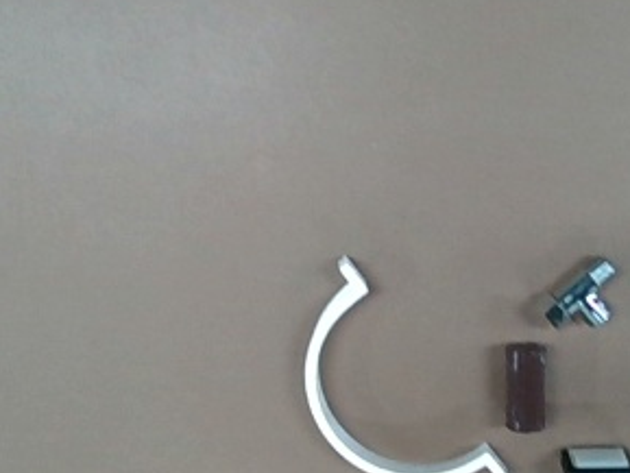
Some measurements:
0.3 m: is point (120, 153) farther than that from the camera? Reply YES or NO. YES
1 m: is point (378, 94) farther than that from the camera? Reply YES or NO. NO
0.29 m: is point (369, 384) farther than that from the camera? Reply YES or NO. YES
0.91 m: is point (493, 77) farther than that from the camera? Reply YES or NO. NO
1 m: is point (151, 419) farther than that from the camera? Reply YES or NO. NO
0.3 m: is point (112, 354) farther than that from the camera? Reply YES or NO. YES
